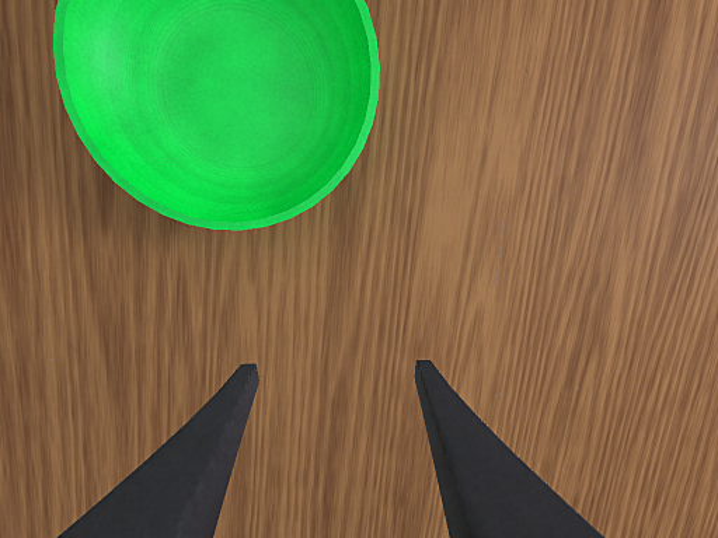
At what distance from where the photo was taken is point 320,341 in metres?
0.159

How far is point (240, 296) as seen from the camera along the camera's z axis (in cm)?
15.3

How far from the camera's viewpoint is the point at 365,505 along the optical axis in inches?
6.95

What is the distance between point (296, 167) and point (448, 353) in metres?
0.110

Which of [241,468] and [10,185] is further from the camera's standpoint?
[241,468]

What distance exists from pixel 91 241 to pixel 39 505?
132 millimetres

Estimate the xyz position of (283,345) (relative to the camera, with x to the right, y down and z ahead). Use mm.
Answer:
(-35, 35, 158)

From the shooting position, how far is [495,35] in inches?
5.57

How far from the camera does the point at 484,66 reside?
0.470 feet

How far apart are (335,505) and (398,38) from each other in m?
0.219

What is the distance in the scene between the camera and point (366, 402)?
16.6 cm

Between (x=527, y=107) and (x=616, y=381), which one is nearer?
(x=527, y=107)

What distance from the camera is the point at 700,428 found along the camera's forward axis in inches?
7.18

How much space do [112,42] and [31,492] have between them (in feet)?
0.665

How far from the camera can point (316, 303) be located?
0.512ft

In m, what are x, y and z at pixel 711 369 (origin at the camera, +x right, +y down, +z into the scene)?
(0.181, 0.052, 0.176)

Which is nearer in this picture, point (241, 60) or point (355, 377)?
point (241, 60)

